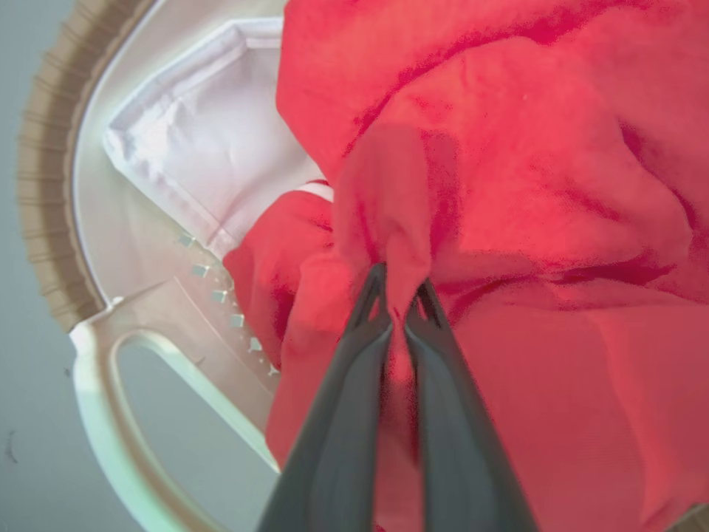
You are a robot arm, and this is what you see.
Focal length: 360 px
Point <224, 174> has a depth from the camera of 6.5 in.
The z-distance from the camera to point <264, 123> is 6.4 in.
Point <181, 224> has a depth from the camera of 6.2 in.
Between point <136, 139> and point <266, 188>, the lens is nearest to point <136, 139>.
